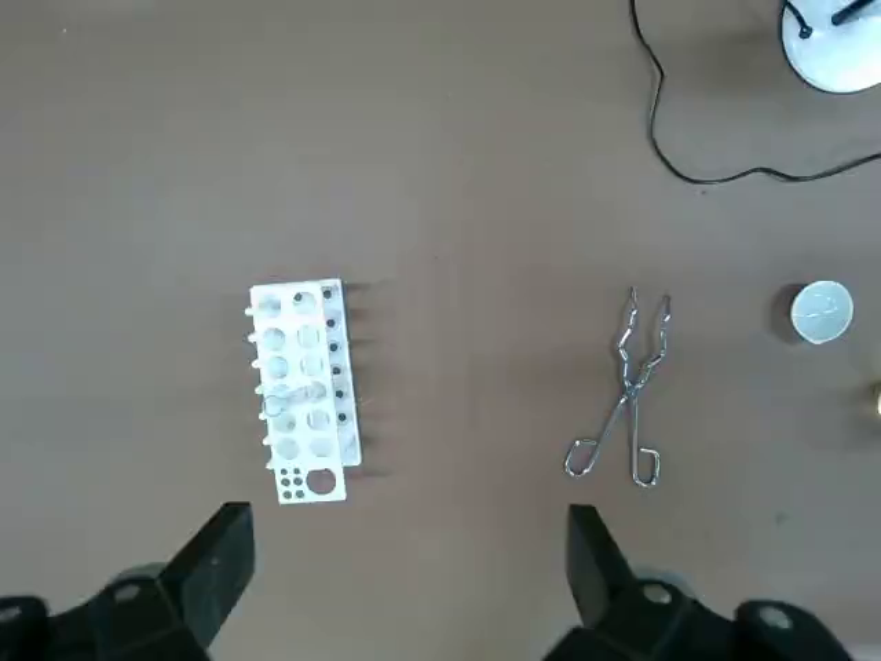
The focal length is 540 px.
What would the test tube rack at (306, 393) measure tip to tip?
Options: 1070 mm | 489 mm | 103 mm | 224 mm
224 mm
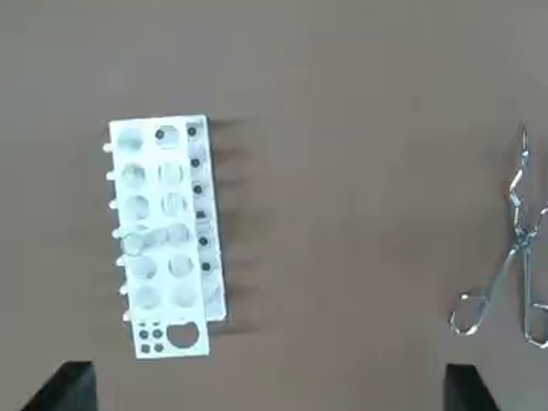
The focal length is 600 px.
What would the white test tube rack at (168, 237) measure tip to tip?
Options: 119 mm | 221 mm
221 mm
